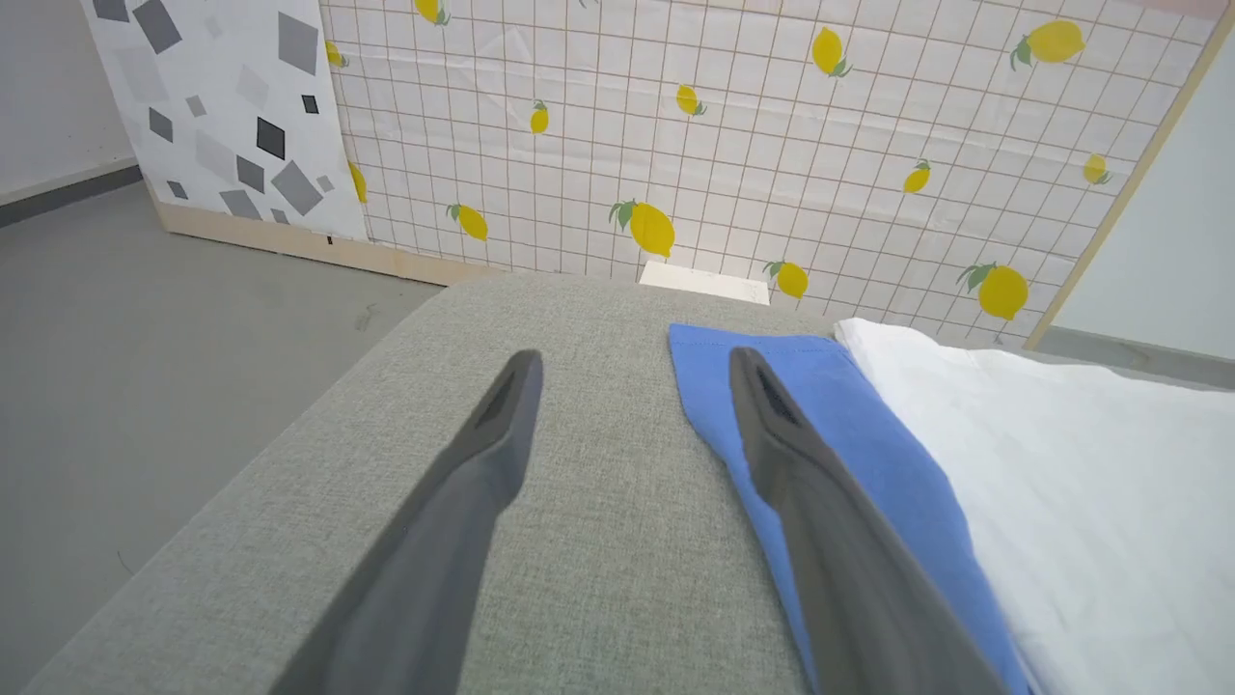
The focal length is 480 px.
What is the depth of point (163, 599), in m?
0.150
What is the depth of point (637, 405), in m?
0.238
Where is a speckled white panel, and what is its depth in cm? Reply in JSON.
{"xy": [223, 116], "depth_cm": 88.0}
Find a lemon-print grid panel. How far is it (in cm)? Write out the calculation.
Position in the image: (724, 145)
Edge pixels: (365, 173), (1130, 173)
Size in the image = 1130 − 365 = 765 px
Physical size ≈ 123.4 cm
Depth = focal length × physical size / size in the image = 480 × 123.4 / 765 = 77.4 cm
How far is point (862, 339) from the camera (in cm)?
29.8
